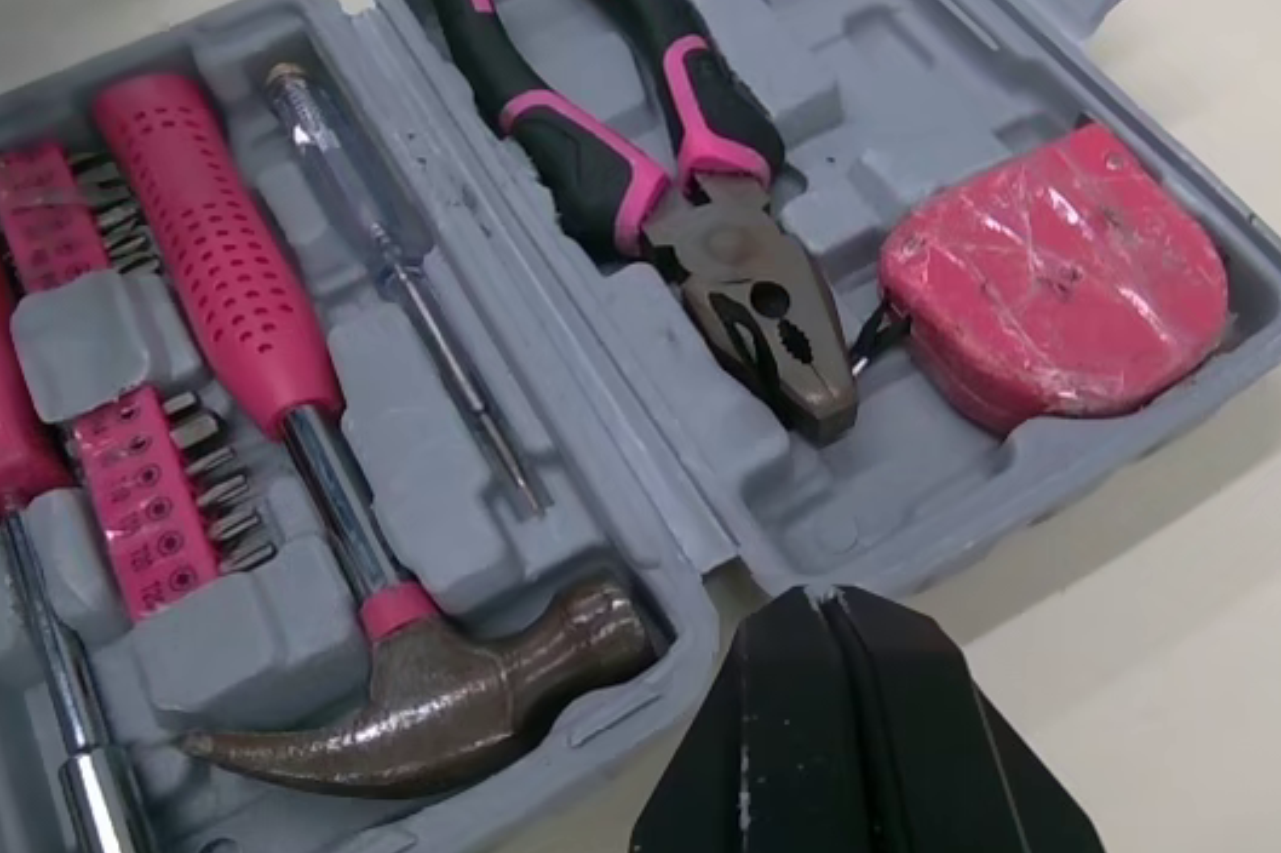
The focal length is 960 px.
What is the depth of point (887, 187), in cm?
19.1
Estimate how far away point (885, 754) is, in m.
0.066
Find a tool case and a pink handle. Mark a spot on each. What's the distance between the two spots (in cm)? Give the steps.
Tool case: at (904, 73), depth ≈ 20.9 cm
Pink handle: at (243, 294), depth ≈ 18.6 cm
Gap across the image ≈ 14.4 cm
Depth gap = 20.9 - 18.6 = 2.3 cm
Distance = √(gap across the image² + depth gap²) = √(14.4² + 2.3²) = 14.6 cm
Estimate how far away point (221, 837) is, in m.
0.157
